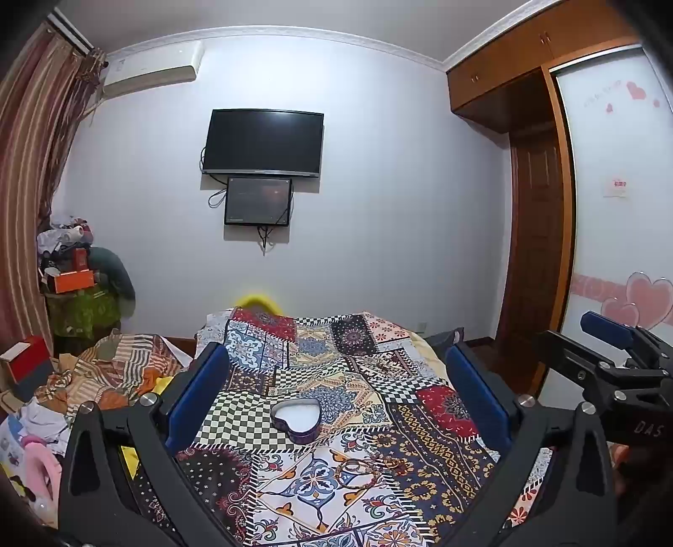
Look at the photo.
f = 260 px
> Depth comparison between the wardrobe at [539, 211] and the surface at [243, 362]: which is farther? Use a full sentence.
From the camera's viewpoint, the farther of the wardrobe at [539, 211] and the surface at [243, 362] is the wardrobe at [539, 211].
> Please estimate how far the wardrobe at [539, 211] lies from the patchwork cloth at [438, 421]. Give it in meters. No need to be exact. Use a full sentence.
Taking depth into account, the wardrobe at [539, 211] and the patchwork cloth at [438, 421] are 2.0 m apart.
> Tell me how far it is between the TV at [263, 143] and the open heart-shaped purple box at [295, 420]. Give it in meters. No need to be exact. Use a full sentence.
The 3D distance between the TV at [263, 143] and the open heart-shaped purple box at [295, 420] comes to 1.5 m.
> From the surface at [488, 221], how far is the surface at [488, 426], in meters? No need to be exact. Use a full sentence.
Measured point to point, the surface at [488, 221] and the surface at [488, 426] are 2.3 m apart.
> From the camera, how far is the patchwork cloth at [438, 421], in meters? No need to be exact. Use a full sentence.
The estimated depth of the patchwork cloth at [438, 421] from the camera is 0.4 m.
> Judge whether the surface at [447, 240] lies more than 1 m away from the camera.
yes
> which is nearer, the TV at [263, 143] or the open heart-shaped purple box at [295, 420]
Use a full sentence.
Of the TV at [263, 143] and the open heart-shaped purple box at [295, 420], the lower depth value goes to the open heart-shaped purple box.
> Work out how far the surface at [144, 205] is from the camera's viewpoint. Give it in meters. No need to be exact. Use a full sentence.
Judging by eye, the surface at [144, 205] is 1.3 m from the camera.
